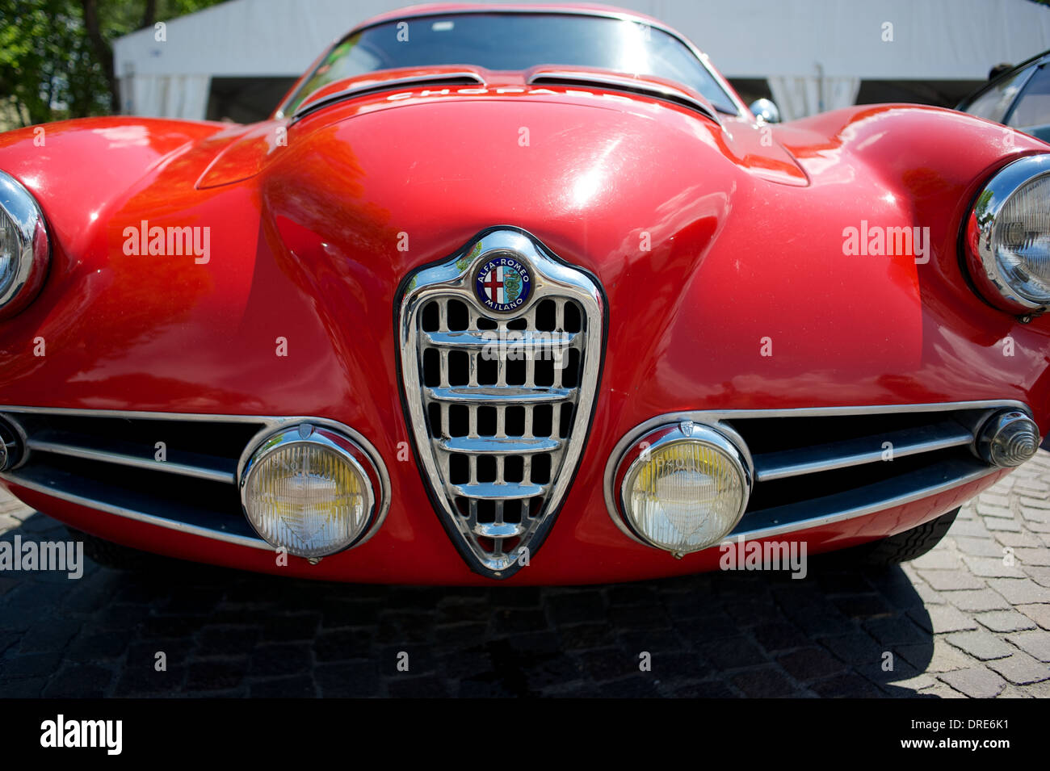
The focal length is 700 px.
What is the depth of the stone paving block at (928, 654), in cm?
183.5
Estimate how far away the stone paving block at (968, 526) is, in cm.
260.7
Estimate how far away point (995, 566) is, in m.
2.309
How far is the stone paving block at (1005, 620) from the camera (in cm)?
199.1
